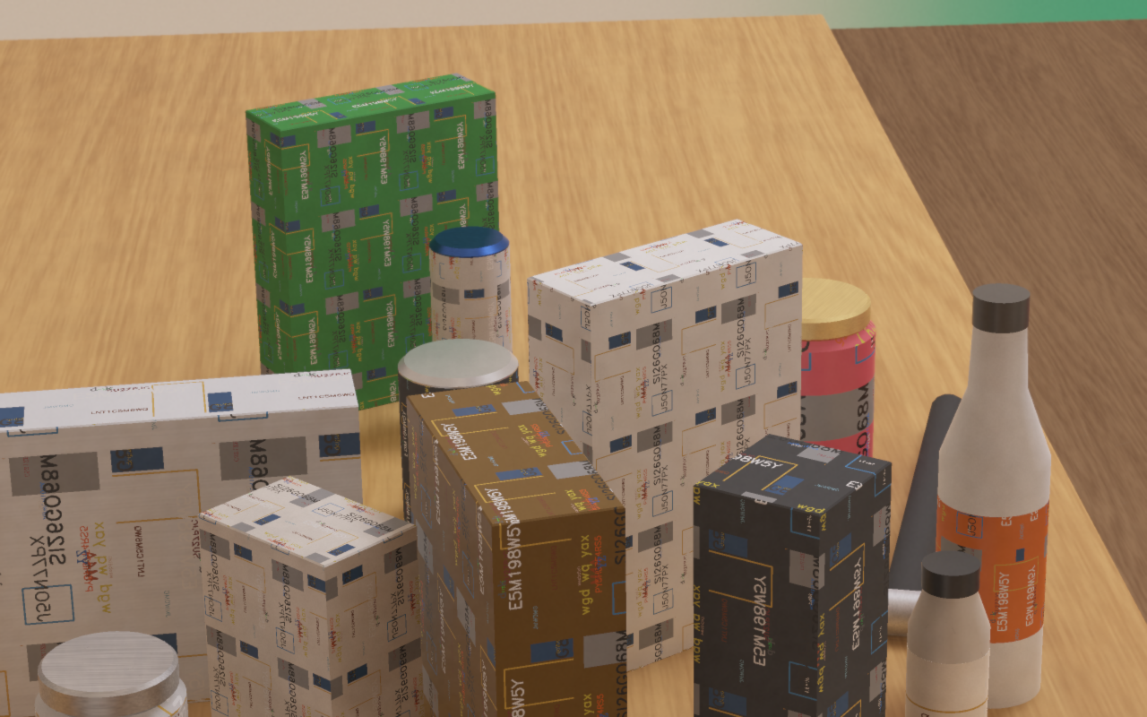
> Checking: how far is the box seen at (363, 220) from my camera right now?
1.98 m
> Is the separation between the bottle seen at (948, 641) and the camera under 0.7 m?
no
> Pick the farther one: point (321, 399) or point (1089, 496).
point (1089, 496)
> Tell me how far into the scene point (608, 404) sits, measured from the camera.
1.59 m
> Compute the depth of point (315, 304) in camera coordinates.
1.98 m
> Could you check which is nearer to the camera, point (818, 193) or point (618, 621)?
point (618, 621)
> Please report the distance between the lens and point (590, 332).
1.57 m
